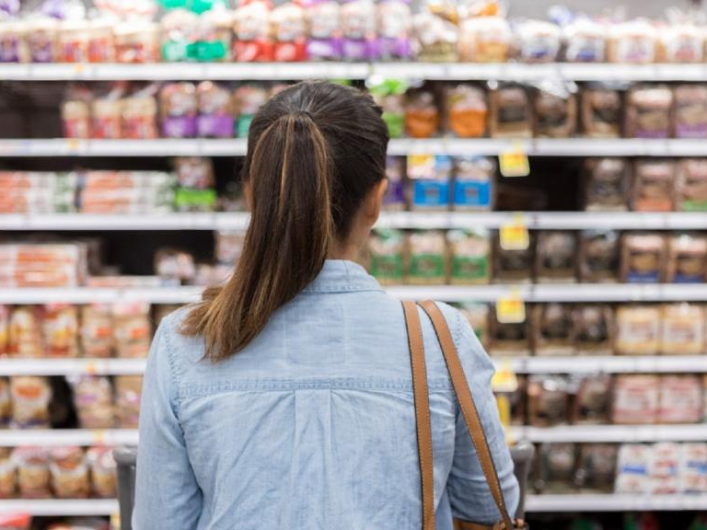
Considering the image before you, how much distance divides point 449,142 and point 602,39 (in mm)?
751

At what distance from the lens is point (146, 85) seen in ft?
11.4

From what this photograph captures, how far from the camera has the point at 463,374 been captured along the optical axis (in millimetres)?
1130

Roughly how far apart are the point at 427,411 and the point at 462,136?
93.3 inches

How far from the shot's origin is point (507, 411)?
11.0 feet

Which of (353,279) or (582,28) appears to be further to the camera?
(582,28)

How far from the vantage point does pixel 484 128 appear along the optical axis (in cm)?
338

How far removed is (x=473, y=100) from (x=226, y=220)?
112 cm

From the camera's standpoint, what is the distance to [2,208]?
10.7 ft

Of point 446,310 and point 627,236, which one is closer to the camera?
point 446,310

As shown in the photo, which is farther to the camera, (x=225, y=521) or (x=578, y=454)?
(x=578, y=454)

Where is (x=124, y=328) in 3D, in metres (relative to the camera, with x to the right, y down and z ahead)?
(-0.96, 0.27, 3.32)

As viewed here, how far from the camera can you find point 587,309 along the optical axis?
3.42 meters

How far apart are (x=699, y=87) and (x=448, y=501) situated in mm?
2739

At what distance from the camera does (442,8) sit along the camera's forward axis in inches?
132

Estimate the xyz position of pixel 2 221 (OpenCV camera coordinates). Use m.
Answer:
(-1.43, -0.18, 3.23)

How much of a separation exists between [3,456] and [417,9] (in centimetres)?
272

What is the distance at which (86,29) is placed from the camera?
320 cm

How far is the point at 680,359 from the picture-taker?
339 centimetres

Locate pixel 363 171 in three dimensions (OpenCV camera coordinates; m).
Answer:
(0.01, -0.13, 1.15)

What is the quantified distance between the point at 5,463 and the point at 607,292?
8.55 ft
